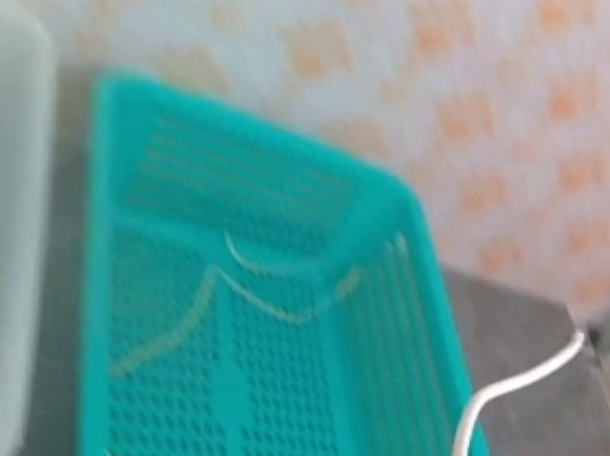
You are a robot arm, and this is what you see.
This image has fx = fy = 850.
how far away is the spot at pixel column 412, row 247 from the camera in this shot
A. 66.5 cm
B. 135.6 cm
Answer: A
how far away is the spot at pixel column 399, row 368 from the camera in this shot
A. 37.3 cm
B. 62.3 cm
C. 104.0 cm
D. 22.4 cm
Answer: B
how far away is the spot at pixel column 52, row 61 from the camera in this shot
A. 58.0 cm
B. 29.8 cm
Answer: A
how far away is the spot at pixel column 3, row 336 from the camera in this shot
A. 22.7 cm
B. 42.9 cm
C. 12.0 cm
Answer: B
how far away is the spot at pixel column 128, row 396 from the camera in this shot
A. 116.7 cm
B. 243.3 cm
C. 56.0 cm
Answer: C
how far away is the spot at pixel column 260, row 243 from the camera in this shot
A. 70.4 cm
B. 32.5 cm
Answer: A
